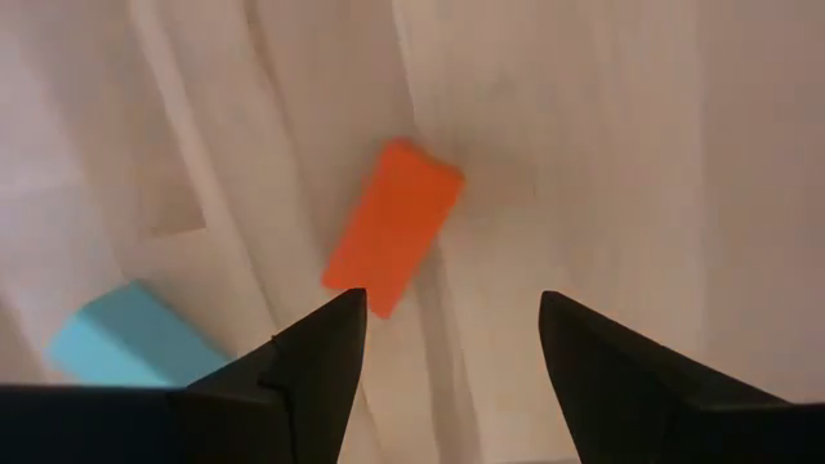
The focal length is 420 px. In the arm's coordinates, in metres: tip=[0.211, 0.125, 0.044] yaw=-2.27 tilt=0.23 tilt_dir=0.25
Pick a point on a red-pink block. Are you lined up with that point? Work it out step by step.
Red-pink block: pixel (392, 226)
Going straight down, the gripper lands at: (470, 253)
Offset right in the image ≈ -0.027 m
Offset up in the image ≈ 0.014 m
Image right, in the arm's axes = (cos(yaw), sin(yaw)) = (cos(-2.27), sin(-2.27)) = (-0.644, -0.765)
Image up, in the arm's axes = (-sin(yaw), cos(yaw)) = (0.765, -0.644)
Move = offset right * image right + offset up * image up = -0.027 * (-0.644, -0.765) + 0.014 * (0.765, -0.644) = (0.028, 0.012) m
New position = tip + move = (0.211, 0.125) + (0.028, 0.012) = (0.239, 0.137) m
Distance to move = sqrt(0.028^2 + 0.012^2) = 0.030 m
Lined up (within 0.02 m)? 0.030 >= 0.02, so no
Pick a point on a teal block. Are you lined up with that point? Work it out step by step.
Teal block: pixel (129, 338)
Going straight down, the gripper lands at: (470, 253)
Offset right in the image ≈ -0.130 m
Offset up in the image ≈ -0.031 m
Image right, in the arm's axes = (cos(yaw), sin(yaw)) = (cos(-2.27), sin(-2.27)) = (-0.644, -0.765)
Image up, in the arm's axes = (-sin(yaw), cos(yaw)) = (0.765, -0.644)
Move = offset right * image right + offset up * image up = -0.130 * (-0.644, -0.765) + (-0.031) * (0.765, -0.644) = (0.060, 0.119) m
New position = tip + move = (0.211, 0.125) + (0.060, 0.119) = (0.271, 0.244) m
Distance to move = sqrt(0.060^2 + 0.119^2) = 0.133 m
Lined up (within 0.02 m)? 0.133 >= 0.02, so no
